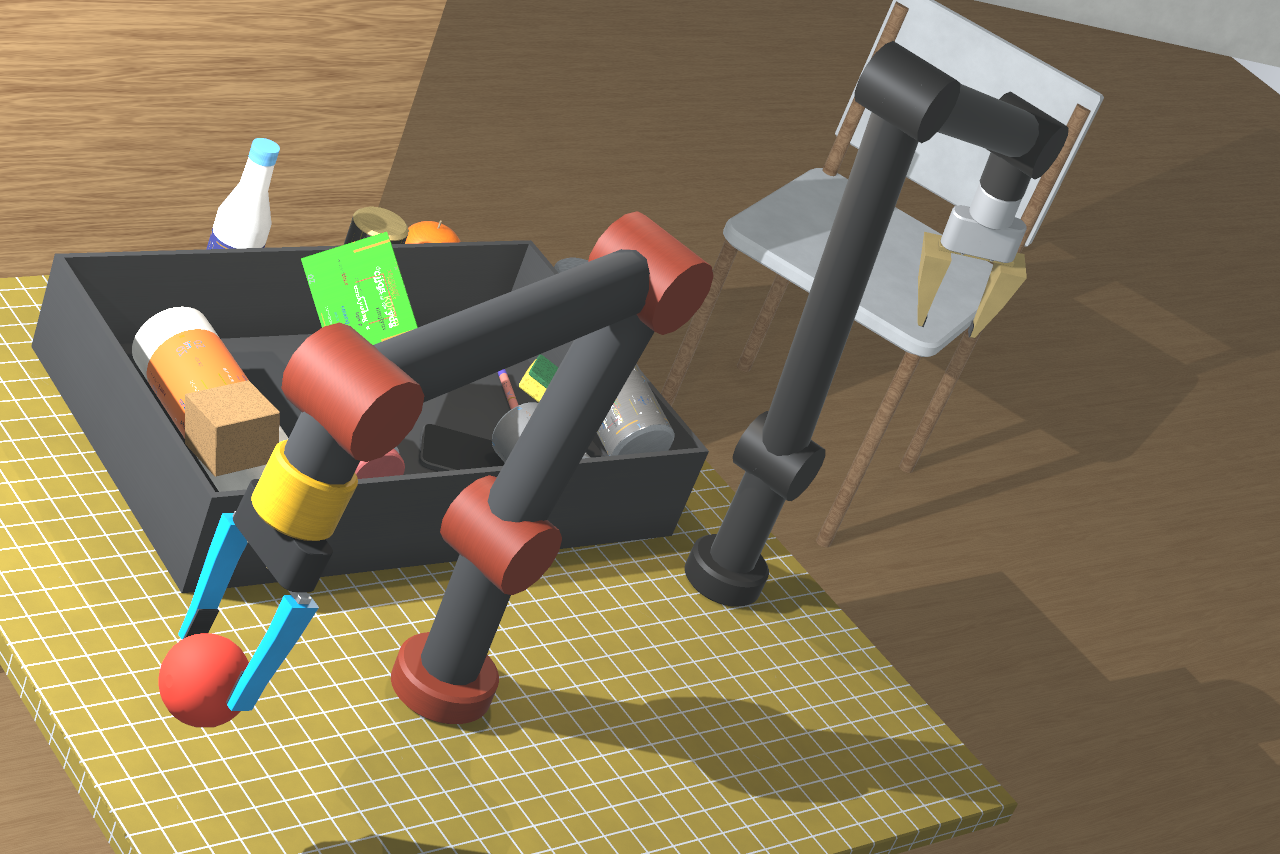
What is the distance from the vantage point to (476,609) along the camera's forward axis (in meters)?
2.389

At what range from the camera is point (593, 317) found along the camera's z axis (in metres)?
2.191

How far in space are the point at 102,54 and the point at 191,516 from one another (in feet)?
2.721

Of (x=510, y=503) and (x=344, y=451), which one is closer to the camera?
(x=344, y=451)

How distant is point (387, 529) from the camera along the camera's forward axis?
256.7cm

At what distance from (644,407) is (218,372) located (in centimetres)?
45.2

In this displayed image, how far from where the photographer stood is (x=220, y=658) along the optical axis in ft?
6.928

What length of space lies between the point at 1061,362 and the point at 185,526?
3.347m

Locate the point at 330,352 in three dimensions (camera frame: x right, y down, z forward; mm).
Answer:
(-243, -58, 2005)

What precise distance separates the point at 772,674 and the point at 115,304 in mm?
801

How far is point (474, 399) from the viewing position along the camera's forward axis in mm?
2909

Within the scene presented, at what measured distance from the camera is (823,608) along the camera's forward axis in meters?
2.814

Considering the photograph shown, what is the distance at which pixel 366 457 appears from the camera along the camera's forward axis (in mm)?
2021

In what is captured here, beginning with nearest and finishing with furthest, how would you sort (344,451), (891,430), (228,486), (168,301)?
1. (344,451)
2. (228,486)
3. (168,301)
4. (891,430)

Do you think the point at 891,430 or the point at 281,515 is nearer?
the point at 281,515

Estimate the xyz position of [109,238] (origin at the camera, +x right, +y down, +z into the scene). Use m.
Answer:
(-0.671, -0.238, 3.232)

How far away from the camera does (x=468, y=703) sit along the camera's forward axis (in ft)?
7.975

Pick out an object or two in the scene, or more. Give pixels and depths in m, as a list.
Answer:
- box [231,427]: 2.466 m
